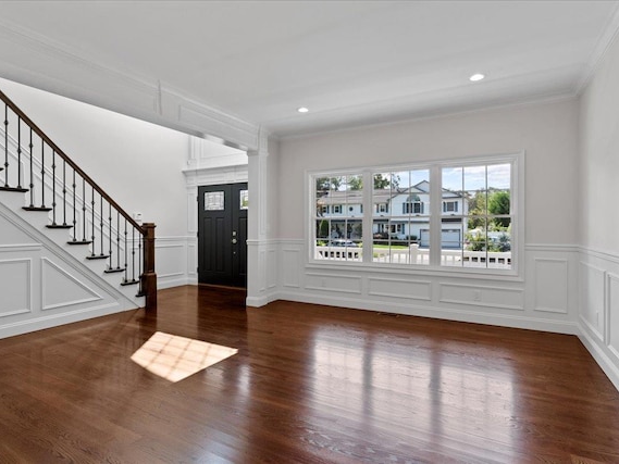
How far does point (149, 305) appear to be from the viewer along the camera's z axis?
5367mm

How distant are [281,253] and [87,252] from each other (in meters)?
2.76

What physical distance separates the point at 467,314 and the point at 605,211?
202cm

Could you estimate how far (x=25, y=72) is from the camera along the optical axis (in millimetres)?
2678

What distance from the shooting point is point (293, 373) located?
115 inches

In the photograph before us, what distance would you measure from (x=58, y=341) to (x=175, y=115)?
8.84 ft

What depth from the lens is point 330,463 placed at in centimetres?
179

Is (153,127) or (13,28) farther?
(153,127)

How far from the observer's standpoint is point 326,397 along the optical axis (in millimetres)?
2496

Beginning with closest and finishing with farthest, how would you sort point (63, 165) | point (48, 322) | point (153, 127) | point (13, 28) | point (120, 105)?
point (13, 28) → point (120, 105) → point (48, 322) → point (63, 165) → point (153, 127)

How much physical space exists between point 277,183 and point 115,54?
3130mm

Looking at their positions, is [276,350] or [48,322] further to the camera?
[48,322]

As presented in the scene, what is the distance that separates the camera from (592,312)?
11.0 feet

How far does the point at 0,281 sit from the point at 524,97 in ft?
20.2

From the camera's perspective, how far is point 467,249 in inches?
180

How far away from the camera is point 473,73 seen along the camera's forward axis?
11.4 feet

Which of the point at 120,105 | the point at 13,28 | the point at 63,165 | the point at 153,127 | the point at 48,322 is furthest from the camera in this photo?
the point at 153,127

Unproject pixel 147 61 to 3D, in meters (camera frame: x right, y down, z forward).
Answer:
(-1.47, -1.55, 3.18)

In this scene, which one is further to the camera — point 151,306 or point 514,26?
point 151,306

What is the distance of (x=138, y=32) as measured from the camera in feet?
8.91

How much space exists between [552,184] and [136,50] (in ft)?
14.7

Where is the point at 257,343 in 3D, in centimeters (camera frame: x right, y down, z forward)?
(-54, 116, 364)

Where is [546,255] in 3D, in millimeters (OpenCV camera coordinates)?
(2750, 278, 4075)
